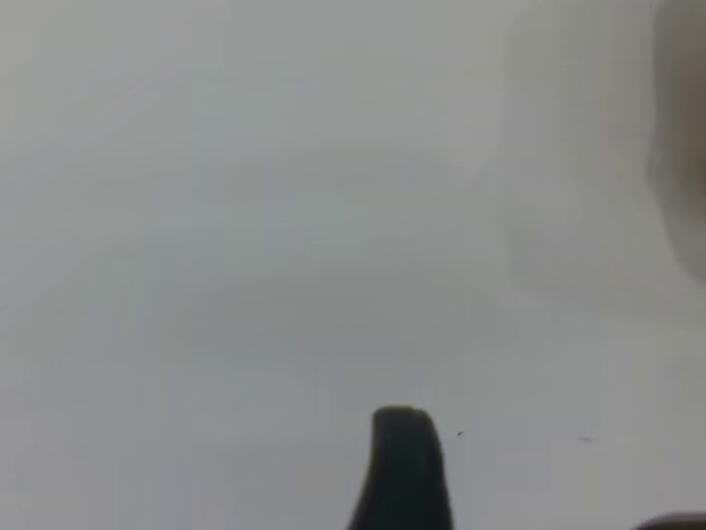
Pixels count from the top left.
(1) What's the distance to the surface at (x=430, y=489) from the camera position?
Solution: approximately 105 millimeters
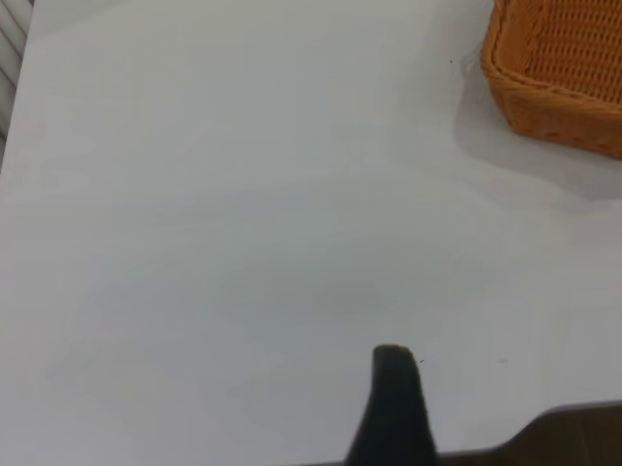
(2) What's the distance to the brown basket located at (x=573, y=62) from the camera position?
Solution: approximately 569 millimeters
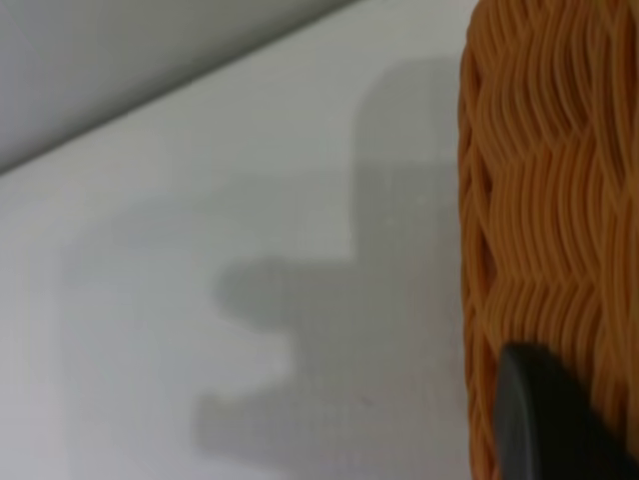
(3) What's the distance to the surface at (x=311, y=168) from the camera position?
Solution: approximately 326 millimeters
